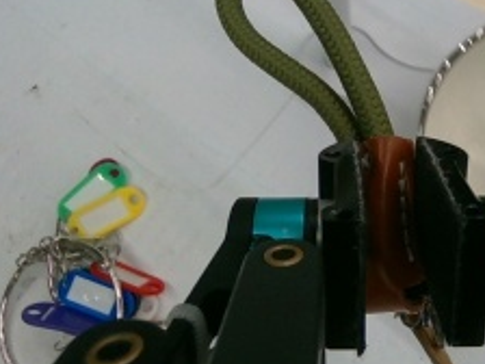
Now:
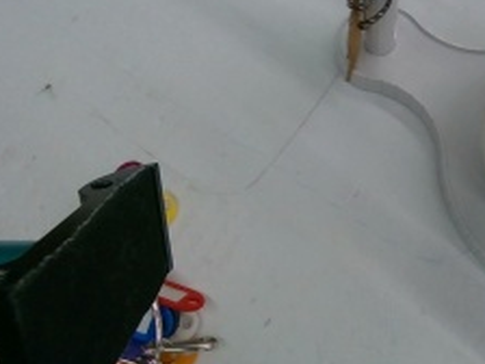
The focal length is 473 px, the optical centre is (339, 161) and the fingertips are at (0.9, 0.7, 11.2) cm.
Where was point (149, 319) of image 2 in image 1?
[112, 302]
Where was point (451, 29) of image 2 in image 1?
[406, 48]
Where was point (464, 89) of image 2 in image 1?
[412, 103]
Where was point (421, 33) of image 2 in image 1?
[376, 50]
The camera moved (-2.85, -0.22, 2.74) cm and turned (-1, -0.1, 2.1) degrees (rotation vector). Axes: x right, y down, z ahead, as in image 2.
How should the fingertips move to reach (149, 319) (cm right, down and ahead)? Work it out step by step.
In image 1: (112, 302)
Lens distortion: small
With the camera's turn undone = (112, 302) rotated by (1, 0.1, -2.1) degrees = (119, 301)
Disparity in x = 119 - 149 = -30 px
Pixels from centre = 119 - 339 = -220 px
Depth = (focal length * move right - pixels from centre * move ahead) / disparity = (473 * (-2.85) - (-220) * 2.74) / (-30) = (-1348.05 - (-602.8)) / (-30) = -745.25 / (-30) = 24.8 cm
Right of the camera = (x - centre x) * depth / focal length = (149 - 339) * 24.8 / 473 = -10.0 cm
Down from the camera = (y - centre y) * depth / focal length = (319 - 161) * 24.8 / 473 = 8.3 cm
Offset = (right, down, depth) - fingertips = (-10.0, 8.3, 24.8) - (0.9, 0.7, 11.2) = (-10.9, 7.6, 13.6) cm
Would the fingertips close on that exact spot? no
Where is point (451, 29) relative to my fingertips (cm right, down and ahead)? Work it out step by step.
In image 1: (406, 48)
Lens distortion: small
With the camera's turn undone = (406, 48) rotated by (1, 0.1, -2.1) degrees = (403, 37)
Disparity in x = 403 - 451 = -48 px
Pixels from centre = 403 - 339 = 64 px
Depth = (focal length * move right - pixels from centre * move ahead) / disparity = (473 * (-2.85) - 64 * 2.74) / (-48) = (-1348.05 - 175.36) / (-48) = -1523.41 / (-48) = 31.7 cm
Right of the camera = (x - centre x) * depth / focal length = (451 - 339) * 31.7 / 473 = 7.5 cm
Down from the camera = (y - centre y) * depth / focal length = (29 - 161) * 31.7 / 473 = -8.8 cm
Offset = (right, down, depth) - fingertips = (7.5, -8.8, 31.7) - (0.9, 0.7, 11.2) = (6.6, -9.5, 20.5) cm
Would the fingertips close on that exact spot? no
